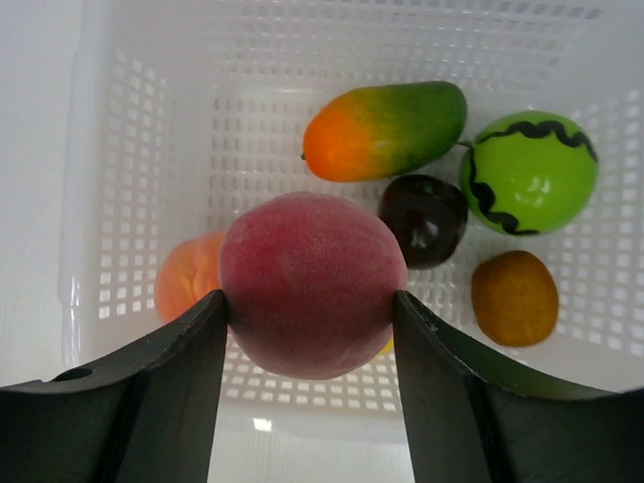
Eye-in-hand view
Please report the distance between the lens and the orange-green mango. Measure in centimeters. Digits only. 25.3
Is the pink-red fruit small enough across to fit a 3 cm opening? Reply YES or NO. NO
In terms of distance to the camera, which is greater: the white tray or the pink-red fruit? white tray
